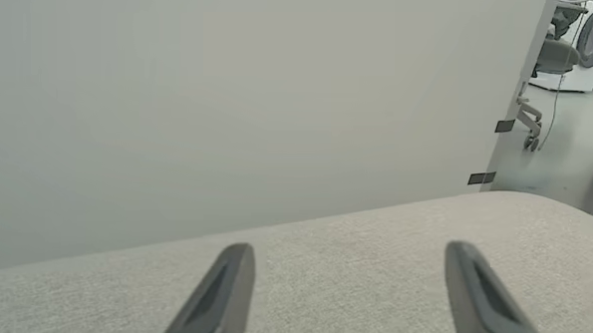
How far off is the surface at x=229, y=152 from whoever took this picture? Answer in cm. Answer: 58.7 cm
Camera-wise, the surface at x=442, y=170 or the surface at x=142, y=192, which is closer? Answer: the surface at x=142, y=192
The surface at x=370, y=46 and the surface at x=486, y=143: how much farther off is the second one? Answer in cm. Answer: 17.5 cm
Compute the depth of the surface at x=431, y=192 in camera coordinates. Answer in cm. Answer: 77.5 cm
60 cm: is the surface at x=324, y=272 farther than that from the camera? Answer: no
